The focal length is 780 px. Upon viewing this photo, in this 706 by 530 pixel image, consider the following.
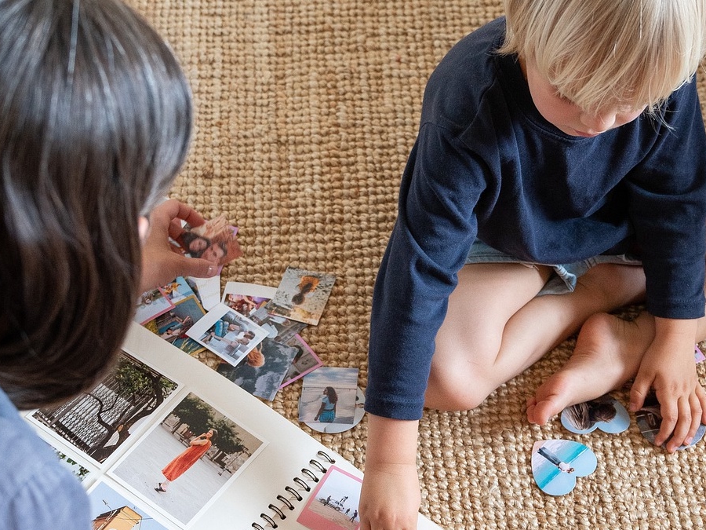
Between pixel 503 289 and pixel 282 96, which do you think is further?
pixel 282 96

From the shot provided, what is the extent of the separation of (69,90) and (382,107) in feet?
2.53

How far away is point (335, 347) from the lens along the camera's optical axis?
961 millimetres

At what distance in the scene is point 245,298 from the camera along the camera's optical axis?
39.2 inches

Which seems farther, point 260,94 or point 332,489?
point 260,94

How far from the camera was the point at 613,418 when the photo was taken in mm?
913

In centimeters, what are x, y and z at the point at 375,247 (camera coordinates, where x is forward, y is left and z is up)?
(104, -3, 2)

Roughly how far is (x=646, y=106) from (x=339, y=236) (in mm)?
469

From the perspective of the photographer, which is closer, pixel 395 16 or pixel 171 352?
pixel 171 352

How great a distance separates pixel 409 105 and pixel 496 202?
15.0 inches

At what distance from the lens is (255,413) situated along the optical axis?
2.90 ft

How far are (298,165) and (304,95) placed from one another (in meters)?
0.13

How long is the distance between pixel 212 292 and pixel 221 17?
19.2 inches

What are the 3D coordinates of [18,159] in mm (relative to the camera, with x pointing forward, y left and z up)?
(412, 175, 55)

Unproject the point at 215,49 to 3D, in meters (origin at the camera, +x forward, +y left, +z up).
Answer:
(1.20, 0.21, 0.33)

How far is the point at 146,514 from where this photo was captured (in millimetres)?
803

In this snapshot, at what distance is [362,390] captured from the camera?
93 centimetres

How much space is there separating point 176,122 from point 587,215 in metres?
0.55

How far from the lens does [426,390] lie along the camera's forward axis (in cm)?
88

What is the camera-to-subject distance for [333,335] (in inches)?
38.2

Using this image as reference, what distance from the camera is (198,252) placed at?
103 centimetres
